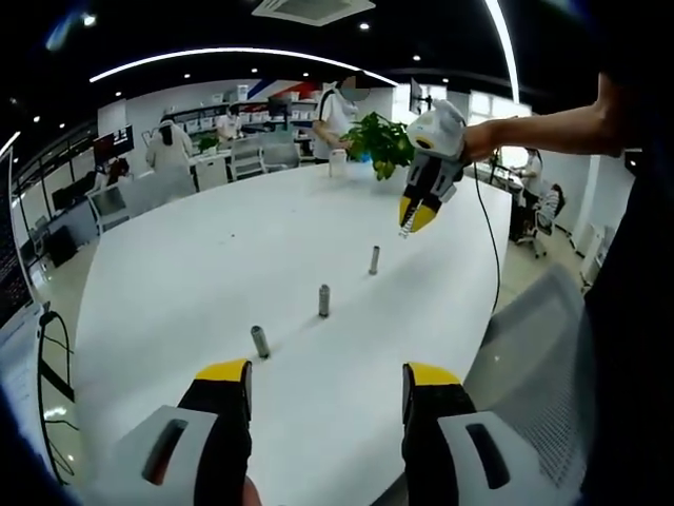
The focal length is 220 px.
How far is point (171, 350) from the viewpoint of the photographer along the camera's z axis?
0.840ft

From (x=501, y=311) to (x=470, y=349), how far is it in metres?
0.112

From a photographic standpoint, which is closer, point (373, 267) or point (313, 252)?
point (373, 267)

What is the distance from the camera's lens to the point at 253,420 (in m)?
0.198

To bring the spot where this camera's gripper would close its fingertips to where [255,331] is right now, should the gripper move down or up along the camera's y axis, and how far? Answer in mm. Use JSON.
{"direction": "down", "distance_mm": 23}

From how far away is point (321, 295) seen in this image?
0.311 metres

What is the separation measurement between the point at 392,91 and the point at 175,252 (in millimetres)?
6337

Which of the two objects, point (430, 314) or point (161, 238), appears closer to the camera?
point (430, 314)

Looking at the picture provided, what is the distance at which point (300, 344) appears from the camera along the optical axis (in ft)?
0.963

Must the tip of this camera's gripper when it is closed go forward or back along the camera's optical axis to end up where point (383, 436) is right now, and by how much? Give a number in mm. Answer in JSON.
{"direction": "forward", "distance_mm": 70}

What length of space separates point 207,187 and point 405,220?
9.529ft

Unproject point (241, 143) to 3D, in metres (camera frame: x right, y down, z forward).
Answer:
(-1.202, -1.600, 2.518)

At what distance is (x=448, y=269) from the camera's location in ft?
1.464

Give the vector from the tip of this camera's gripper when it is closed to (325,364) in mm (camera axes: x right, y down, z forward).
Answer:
(-10, 73, 154)

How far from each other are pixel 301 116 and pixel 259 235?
5.427 meters

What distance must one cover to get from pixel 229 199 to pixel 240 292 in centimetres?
58.4

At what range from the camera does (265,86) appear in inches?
169.72

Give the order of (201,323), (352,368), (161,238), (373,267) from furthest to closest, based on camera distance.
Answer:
(161,238) → (373,267) → (201,323) → (352,368)

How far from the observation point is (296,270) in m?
0.434

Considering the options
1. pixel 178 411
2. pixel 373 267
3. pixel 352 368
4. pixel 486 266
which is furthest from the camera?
pixel 486 266

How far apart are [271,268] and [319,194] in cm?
48.5

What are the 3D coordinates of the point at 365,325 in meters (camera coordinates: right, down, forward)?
(0.053, 0.094, 0.325)

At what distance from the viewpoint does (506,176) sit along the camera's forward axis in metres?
2.190

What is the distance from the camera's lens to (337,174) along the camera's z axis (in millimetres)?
1035

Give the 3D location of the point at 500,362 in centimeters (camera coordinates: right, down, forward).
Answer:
(27.0, 15.8, 25.2)

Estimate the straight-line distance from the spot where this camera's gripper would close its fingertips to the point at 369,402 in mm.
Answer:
157

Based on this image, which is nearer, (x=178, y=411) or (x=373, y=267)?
(x=178, y=411)
